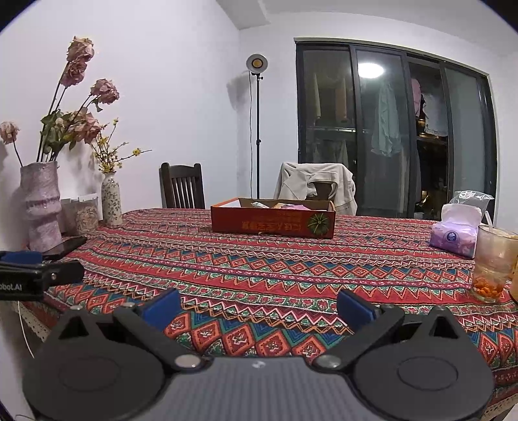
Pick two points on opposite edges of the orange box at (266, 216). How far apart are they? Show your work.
True size ≈ 32.0 cm
Edges: (211, 215), (334, 219)
Size in the image = √((334 - 211)² + (219 - 215)²) = 123 px
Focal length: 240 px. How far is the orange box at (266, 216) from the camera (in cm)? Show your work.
Depth = focal length × true size / size in the image = 240 × 32.0 / 123 = 62.4 cm
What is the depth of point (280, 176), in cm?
159.6
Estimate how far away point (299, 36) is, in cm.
179.0
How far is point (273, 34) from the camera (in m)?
1.829
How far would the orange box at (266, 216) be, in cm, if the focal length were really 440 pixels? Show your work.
Depth = focal length × true size / size in the image = 440 × 32.0 / 123 = 114.5 cm
